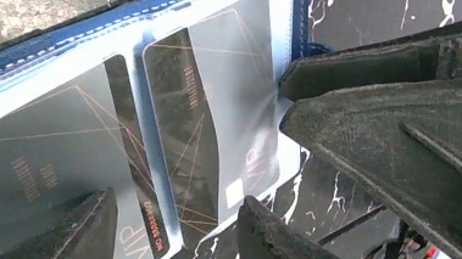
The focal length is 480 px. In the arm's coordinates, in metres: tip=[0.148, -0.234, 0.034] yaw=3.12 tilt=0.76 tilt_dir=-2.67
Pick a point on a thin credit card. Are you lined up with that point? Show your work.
Thin credit card: pixel (70, 145)
Going straight down, the gripper lands at: (145, 184)
Error right in the image ≈ -0.026 m
Error up in the image ≈ 0.026 m
Image right, in the arm's axes = (cos(yaw), sin(yaw)) = (cos(3.12), sin(3.12)) = (-1.000, 0.022)
Image up, in the arm's axes = (-sin(yaw), cos(yaw)) = (-0.022, -1.000)
Move = error right × image right + error up × image up = -0.026 × (-1.000, 0.022) + 0.026 × (-0.022, -1.000) = (0.025, -0.027) m
Target = tip + move = (0.148, -0.234) + (0.025, -0.027) = (0.173, -0.261) m
Length of the move = √(0.025² + (-0.027)²) = 0.037 m
Lined up (within 0.02 m)? 0.037 ≥ 0.02, so no
